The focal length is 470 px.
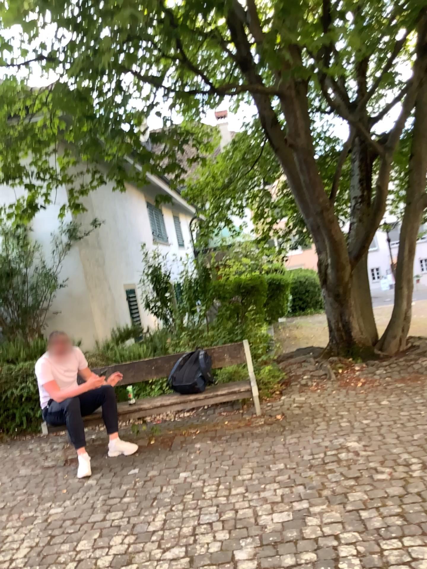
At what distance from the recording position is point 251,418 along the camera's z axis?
15.9 ft

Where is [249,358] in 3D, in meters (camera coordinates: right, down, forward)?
(0.36, 0.79, 4.69)

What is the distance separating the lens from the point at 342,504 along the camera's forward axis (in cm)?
272

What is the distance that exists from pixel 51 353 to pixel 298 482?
7.66 ft

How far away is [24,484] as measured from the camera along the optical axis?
3967 mm

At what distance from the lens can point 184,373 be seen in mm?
4609

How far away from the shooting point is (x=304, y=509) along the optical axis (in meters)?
2.74

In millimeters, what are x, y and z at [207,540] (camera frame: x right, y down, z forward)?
(-30, 1418, 2561)

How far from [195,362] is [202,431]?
2.26ft

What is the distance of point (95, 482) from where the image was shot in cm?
372

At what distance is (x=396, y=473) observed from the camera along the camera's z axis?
3.03 metres

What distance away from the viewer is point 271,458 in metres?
3.65

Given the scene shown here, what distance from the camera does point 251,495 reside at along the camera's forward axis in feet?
9.92

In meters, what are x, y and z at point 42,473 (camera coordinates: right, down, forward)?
(-1.51, 1.73, 4.18)

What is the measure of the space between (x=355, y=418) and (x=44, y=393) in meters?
2.77
